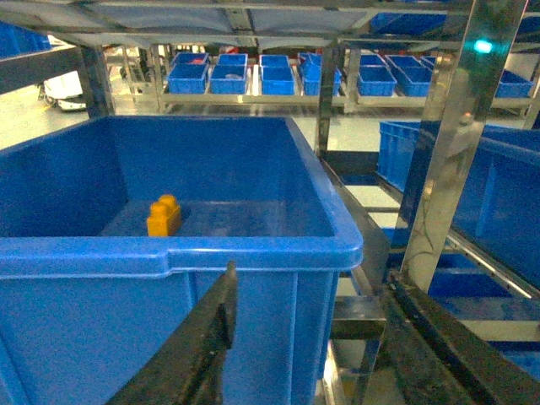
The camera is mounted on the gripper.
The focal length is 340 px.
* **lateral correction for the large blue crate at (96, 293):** left
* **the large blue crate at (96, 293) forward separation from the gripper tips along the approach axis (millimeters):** 75
